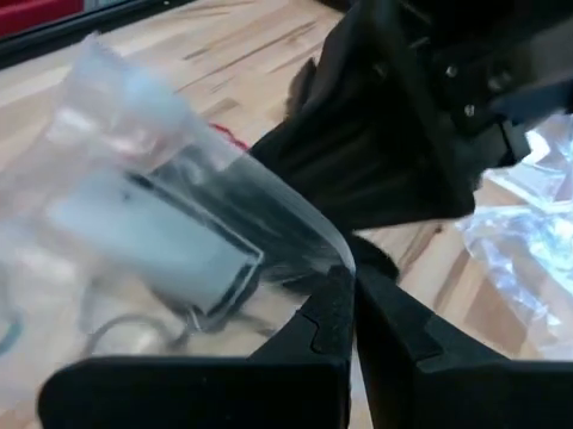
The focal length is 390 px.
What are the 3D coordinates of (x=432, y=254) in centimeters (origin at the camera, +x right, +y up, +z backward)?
(12.2, -3.3, -31.5)

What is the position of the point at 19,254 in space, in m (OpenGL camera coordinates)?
(-0.187, -0.028, -0.278)

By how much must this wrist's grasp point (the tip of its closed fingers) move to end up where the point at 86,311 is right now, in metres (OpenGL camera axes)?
(-0.144, -0.043, -0.145)

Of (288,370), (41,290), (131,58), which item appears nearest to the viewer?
(288,370)

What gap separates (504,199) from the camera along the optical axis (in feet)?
1.20

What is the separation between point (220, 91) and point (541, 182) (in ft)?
1.16

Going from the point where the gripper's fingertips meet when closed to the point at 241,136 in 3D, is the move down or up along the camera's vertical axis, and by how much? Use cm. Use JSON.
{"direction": "up", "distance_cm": 9.7}

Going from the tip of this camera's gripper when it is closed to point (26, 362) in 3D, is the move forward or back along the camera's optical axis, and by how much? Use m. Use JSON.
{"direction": "forward", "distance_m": 0.125}

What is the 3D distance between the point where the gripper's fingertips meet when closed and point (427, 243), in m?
0.24

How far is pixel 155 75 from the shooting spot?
0.43 metres

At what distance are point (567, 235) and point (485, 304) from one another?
0.13 meters

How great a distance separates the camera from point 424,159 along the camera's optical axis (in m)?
0.10

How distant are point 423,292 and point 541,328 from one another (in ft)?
0.30

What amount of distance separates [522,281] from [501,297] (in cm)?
2.8

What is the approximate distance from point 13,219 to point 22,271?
48 millimetres

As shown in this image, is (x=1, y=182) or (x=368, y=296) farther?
(x=1, y=182)

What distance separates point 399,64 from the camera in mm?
90

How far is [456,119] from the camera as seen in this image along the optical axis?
98mm

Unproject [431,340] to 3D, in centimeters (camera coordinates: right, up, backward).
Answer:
(2.4, -2.1, -6.2)

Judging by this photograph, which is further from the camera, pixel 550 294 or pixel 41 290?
pixel 550 294

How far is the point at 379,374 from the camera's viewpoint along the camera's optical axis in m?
0.07

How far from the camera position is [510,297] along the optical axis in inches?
11.67

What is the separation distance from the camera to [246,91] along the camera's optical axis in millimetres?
429

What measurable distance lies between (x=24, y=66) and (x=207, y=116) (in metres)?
0.20

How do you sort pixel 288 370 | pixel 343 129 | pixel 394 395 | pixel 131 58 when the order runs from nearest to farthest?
pixel 288 370, pixel 394 395, pixel 343 129, pixel 131 58

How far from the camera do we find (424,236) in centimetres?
32.6

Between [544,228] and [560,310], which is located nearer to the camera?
[560,310]
